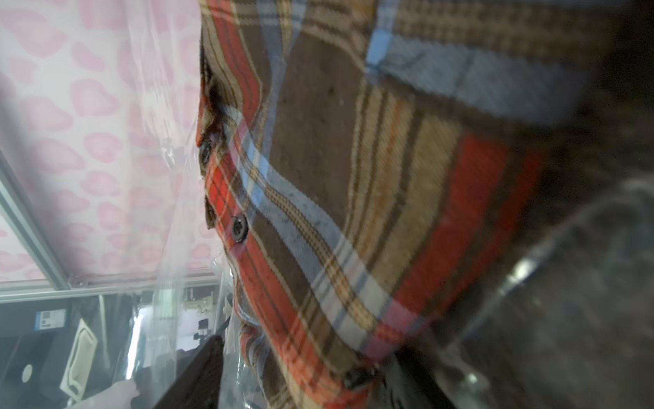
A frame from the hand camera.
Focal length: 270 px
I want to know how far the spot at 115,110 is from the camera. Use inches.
15.4 in
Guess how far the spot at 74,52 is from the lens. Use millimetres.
329 mm
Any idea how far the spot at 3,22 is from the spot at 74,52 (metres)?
0.070 m
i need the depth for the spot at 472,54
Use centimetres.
4.5 cm
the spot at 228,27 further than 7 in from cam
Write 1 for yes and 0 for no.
0
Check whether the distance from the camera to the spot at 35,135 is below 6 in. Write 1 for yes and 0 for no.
0
